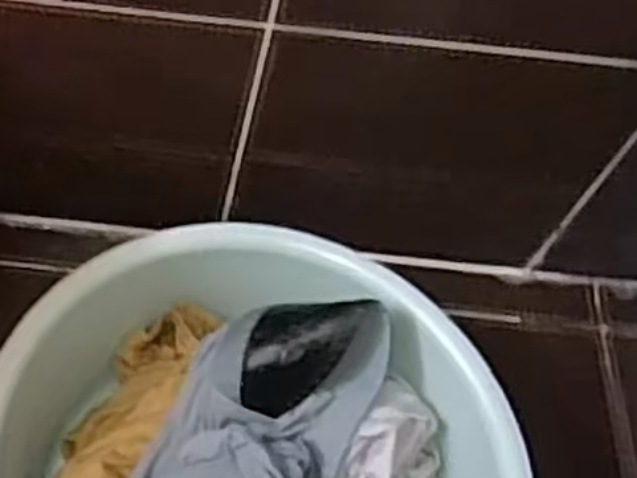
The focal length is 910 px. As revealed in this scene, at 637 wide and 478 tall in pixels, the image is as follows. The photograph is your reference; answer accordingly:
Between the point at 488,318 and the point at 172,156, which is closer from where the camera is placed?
the point at 172,156

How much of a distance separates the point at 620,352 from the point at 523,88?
26.2cm

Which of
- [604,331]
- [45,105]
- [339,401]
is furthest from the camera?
[604,331]

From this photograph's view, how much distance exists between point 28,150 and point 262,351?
1.068ft

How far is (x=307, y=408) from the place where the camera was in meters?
0.707

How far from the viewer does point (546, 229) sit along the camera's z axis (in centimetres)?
93.0

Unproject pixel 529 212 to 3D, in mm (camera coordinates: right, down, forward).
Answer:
(194, -25, 937)

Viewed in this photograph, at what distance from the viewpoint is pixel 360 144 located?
95.5cm

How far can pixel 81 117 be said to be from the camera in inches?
33.28

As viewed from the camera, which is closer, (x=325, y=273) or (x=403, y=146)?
(x=325, y=273)

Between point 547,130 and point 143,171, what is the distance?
0.377 m

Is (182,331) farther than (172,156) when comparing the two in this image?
No

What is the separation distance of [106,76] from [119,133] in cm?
5.7

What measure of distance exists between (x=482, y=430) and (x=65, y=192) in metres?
0.437

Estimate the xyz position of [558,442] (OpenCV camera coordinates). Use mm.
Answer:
(223, 198, 949)

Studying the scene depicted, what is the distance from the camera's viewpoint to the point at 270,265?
0.759 meters

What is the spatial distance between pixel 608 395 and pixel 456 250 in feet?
0.626

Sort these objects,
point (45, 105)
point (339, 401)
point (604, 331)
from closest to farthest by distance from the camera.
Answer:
point (339, 401)
point (45, 105)
point (604, 331)

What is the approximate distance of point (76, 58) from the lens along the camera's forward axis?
822 millimetres

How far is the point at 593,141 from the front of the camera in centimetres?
89.8

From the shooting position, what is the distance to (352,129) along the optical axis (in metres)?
0.949

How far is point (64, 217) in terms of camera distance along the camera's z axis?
87.2cm

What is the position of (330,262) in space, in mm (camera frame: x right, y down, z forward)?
(6, 19, 754)
